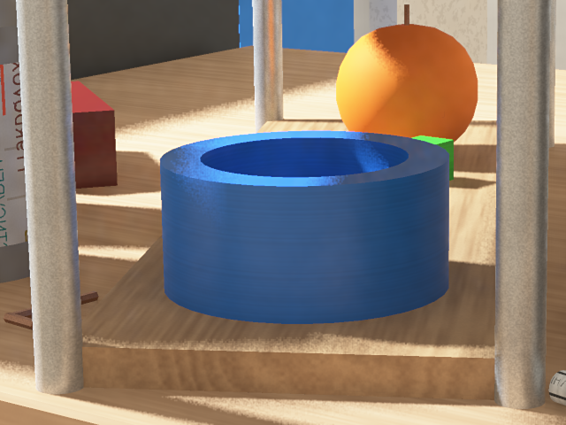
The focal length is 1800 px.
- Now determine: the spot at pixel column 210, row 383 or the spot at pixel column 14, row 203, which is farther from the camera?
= spot at pixel column 14, row 203
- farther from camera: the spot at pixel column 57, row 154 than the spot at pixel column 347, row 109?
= no
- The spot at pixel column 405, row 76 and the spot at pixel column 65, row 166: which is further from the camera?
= spot at pixel column 405, row 76
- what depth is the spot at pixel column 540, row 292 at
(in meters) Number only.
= 0.562
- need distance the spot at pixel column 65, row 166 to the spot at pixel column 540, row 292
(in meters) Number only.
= 0.156
